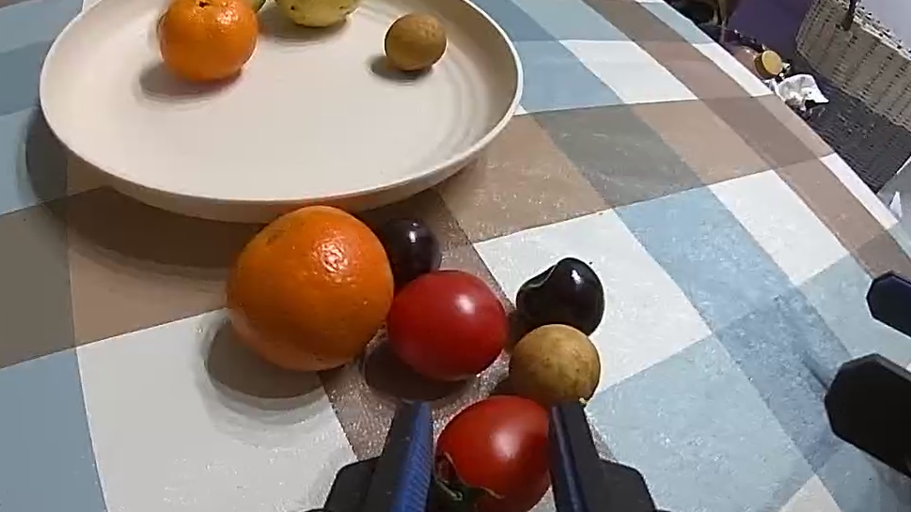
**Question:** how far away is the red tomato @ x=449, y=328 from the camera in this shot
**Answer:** 14.2 centimeters

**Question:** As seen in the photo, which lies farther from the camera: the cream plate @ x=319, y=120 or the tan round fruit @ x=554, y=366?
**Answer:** the cream plate

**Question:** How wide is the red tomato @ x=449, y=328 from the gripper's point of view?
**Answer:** 2.9 centimeters

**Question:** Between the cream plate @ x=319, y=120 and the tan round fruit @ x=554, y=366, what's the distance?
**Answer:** 13.6 centimeters

